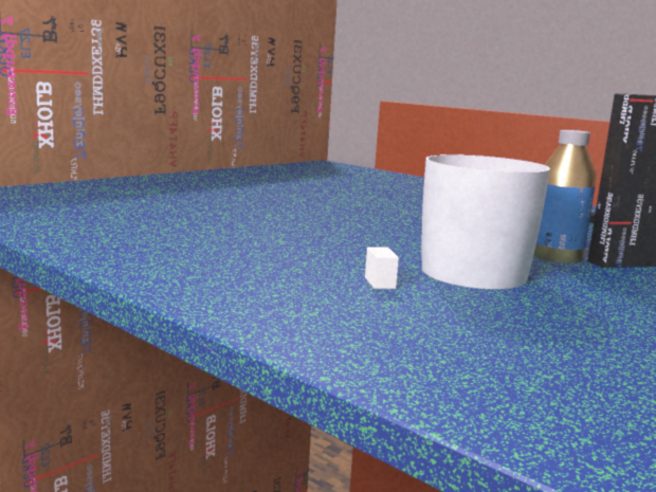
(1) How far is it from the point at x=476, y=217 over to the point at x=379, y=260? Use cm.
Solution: 9
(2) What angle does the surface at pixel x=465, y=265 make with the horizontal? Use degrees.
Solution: 85
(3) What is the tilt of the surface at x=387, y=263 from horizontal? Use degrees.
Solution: 90
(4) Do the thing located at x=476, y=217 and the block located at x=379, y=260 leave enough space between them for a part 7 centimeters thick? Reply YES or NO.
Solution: NO
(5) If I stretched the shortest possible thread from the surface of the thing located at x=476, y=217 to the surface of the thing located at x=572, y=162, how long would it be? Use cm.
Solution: 6
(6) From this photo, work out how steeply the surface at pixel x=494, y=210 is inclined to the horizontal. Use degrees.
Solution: 88
